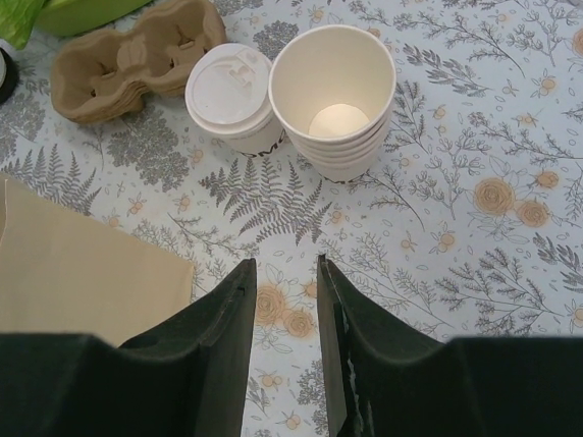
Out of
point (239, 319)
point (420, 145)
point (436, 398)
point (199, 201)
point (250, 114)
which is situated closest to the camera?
point (436, 398)

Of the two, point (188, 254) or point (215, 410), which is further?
point (188, 254)

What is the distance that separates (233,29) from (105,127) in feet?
0.682

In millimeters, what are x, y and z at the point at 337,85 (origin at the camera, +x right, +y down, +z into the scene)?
(40, -117, 348)

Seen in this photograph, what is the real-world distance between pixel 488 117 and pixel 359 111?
160 millimetres

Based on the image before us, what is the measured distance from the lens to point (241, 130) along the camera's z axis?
1.167ft

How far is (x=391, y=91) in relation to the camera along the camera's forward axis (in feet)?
0.876

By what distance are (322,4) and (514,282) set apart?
388mm

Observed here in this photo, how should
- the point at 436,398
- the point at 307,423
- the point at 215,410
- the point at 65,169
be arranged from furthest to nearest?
the point at 65,169 > the point at 307,423 > the point at 215,410 > the point at 436,398

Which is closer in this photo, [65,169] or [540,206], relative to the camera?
[540,206]

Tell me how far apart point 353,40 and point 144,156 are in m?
0.310

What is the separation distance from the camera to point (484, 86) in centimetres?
43.8

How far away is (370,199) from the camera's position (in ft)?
1.428

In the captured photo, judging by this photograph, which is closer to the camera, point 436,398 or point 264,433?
point 436,398

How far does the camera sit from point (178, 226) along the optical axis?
0.467 meters

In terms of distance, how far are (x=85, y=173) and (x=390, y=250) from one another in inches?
15.17

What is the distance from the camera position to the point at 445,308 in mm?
401

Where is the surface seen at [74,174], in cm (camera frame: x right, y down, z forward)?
(-27.6, -5.6, 50.5)

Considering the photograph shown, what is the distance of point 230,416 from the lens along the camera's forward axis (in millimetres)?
89

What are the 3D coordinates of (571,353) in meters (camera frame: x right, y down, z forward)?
(0.023, 0.011, 0.033)

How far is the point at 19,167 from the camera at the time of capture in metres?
0.522

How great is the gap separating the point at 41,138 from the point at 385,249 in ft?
1.527

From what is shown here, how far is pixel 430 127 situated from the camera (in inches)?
17.29
